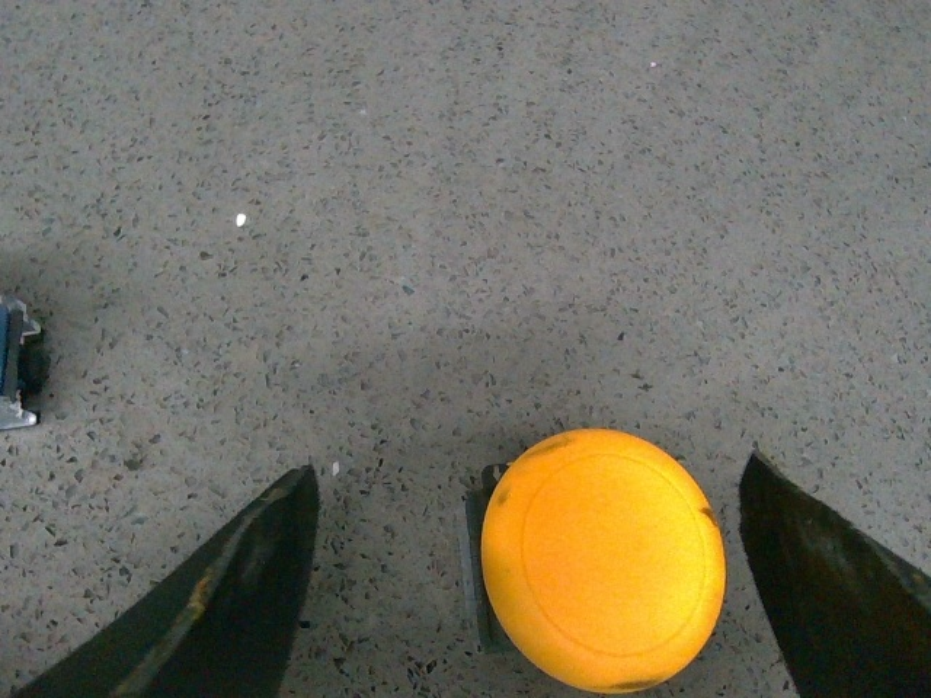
Q1. From the wrist camera, does the yellow button seen at <602, 548> show up left or right of the gripper?
A1. right

Q2. i need the depth for the yellow button seen at <602, 548>
(in inches) Leave out the unit.
A2. 3.4

